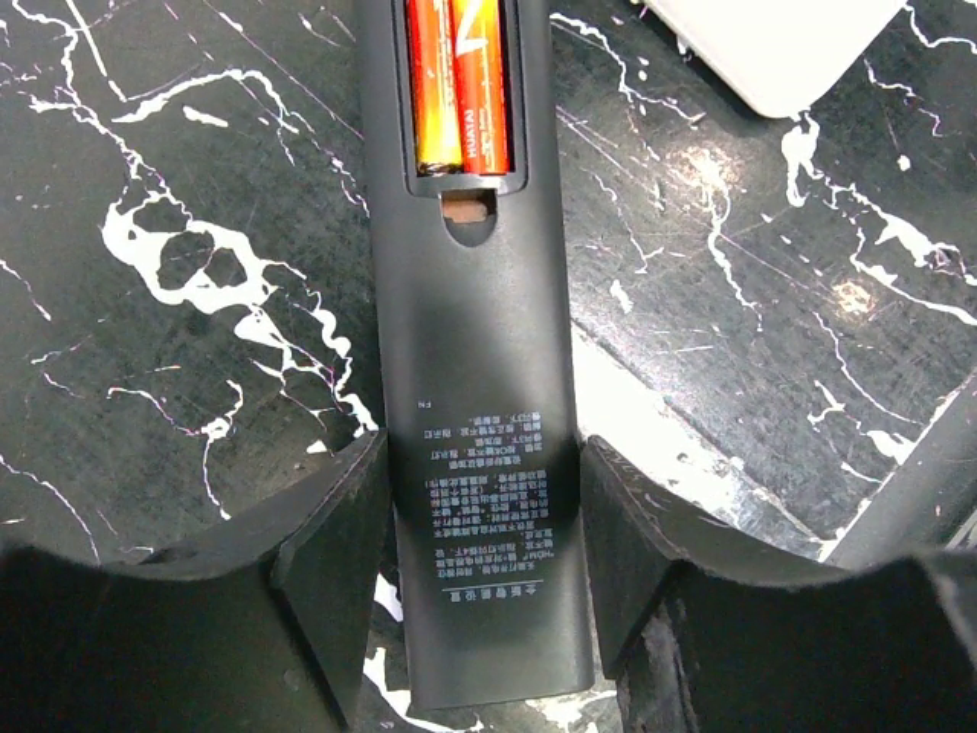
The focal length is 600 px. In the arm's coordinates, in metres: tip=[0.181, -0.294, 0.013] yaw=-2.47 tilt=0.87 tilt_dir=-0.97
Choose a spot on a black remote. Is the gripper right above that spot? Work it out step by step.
Black remote: at (473, 351)
Where the gripper would land: (483, 449)
Gap right in the image ≈ -0.003 m
Gap up in the image ≈ 0.023 m
Image right, in the arm's axes = (cos(yaw), sin(yaw)) = (cos(-2.47), sin(-2.47)) = (-0.783, -0.622)
Image up, in the arm's axes = (-sin(yaw), cos(yaw)) = (0.622, -0.783)
Move = gap right · image right + gap up · image up = -0.003 · (-0.783, -0.622) + 0.023 · (0.622, -0.783) = (0.017, -0.016) m
New position = tip + move = (0.181, -0.294) + (0.017, -0.016) = (0.198, -0.310) m
Length of the move = √(0.017² + (-0.016)²) = 0.023 m
Lined up (within 0.02 m)? 0.023 ≥ 0.02, so no
